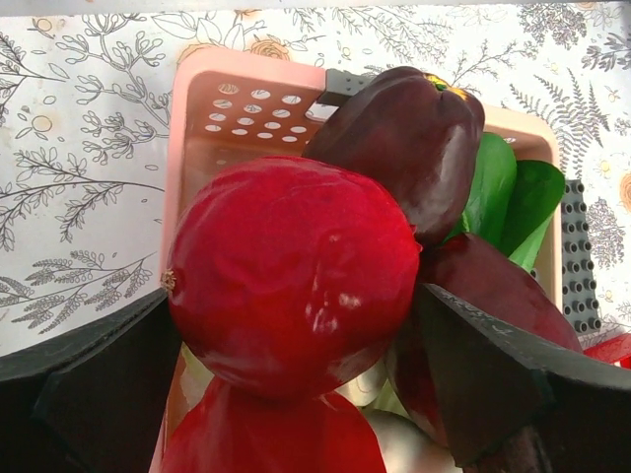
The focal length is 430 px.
Toward the red apple at (x=292, y=271): does the basket at (x=233, y=89) go closer to the camera or farther from the camera?
closer
Tell me: right or left, which direction moves the gripper toward the basket at (x=233, y=89)?
left
